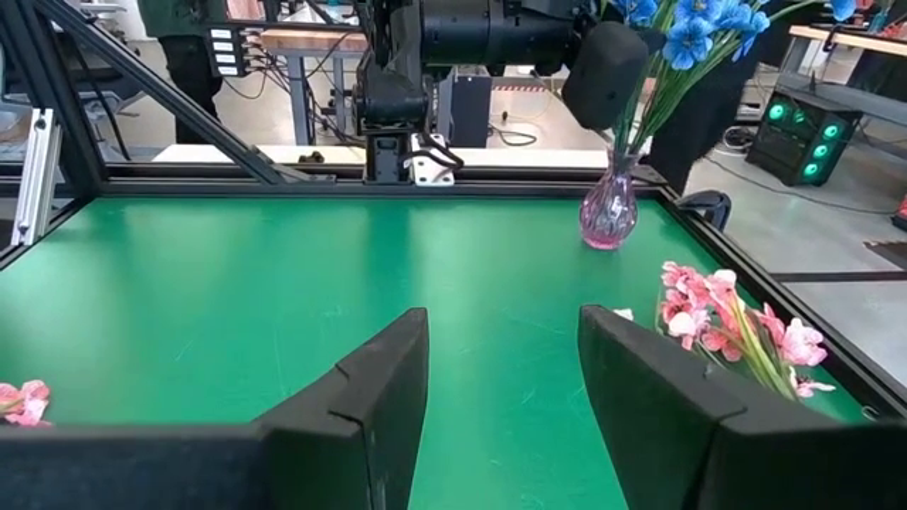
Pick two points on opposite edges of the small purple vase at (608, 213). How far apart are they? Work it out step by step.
Physical size ≈ 10.9 cm
Edge pixels: (607, 250), (611, 149)
Size in the image = √((611 - 607)² + (250 - 149)²) = 101 px
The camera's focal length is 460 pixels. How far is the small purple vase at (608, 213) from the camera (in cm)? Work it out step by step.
Depth = focal length · physical size / size in the image = 460 · 10.9 / 101 = 49.6 cm
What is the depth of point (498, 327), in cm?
39.8
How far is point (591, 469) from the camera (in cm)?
29.1
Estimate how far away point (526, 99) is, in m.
3.998
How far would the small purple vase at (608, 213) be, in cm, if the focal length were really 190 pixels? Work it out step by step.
Depth = focal length · physical size / size in the image = 190 · 10.9 / 101 = 20.5 cm
